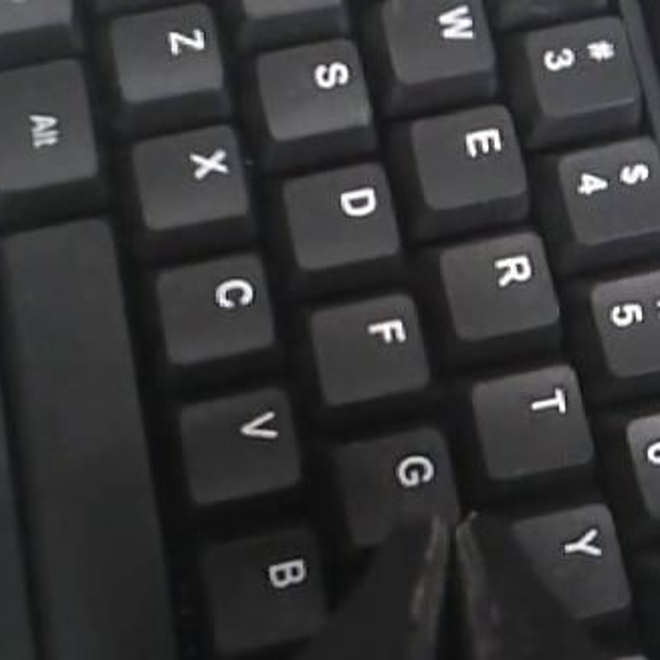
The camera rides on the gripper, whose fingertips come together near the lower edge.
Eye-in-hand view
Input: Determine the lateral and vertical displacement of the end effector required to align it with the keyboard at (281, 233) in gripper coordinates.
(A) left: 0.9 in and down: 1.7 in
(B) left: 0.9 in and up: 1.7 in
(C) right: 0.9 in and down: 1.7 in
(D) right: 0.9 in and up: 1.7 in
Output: (B)
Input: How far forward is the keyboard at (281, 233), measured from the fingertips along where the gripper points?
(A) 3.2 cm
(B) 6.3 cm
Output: (A)
